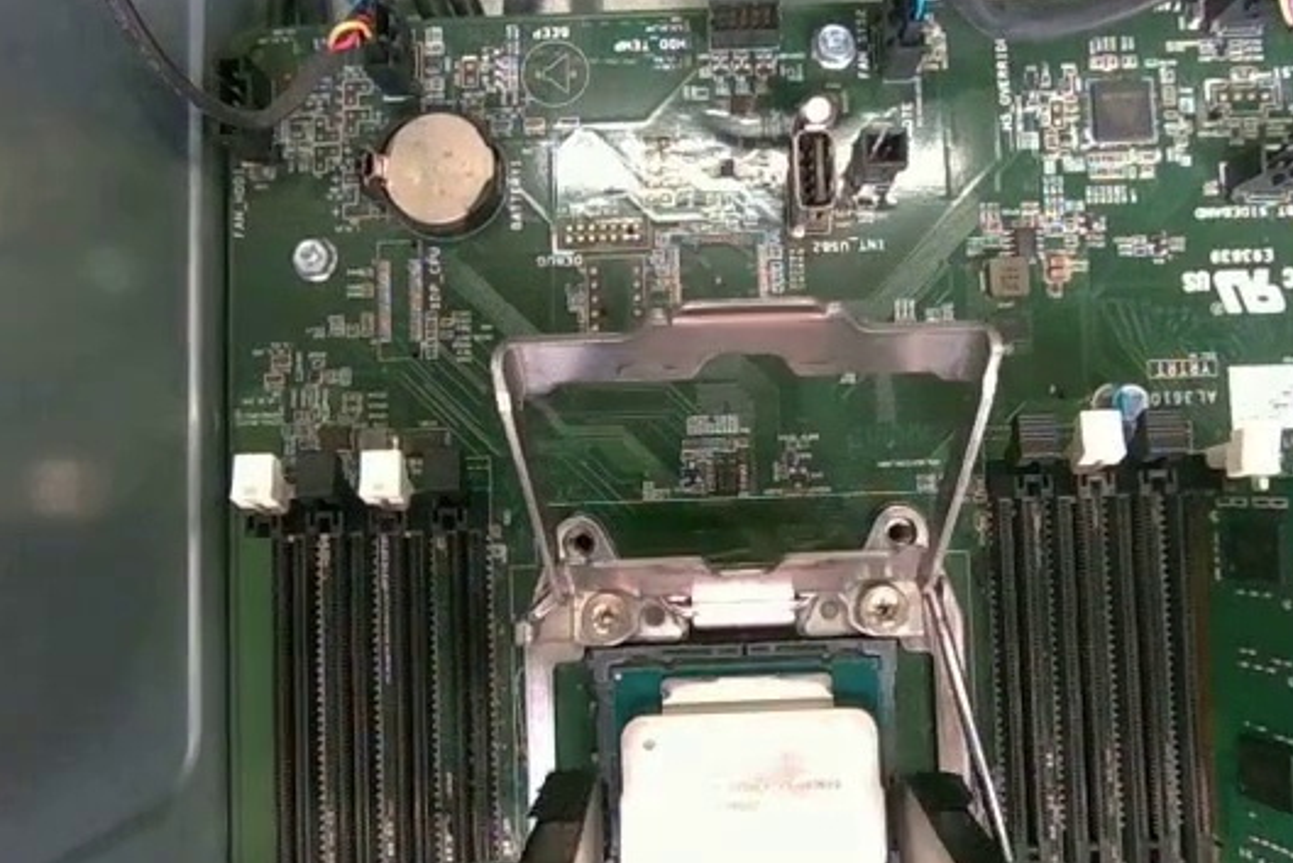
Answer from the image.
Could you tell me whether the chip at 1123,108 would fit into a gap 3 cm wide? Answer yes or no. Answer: yes
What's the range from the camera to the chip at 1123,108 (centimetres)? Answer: 17.4 cm
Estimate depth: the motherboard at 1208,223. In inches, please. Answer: 6.8 in
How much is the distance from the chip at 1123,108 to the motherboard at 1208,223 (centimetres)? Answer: 2.6 cm
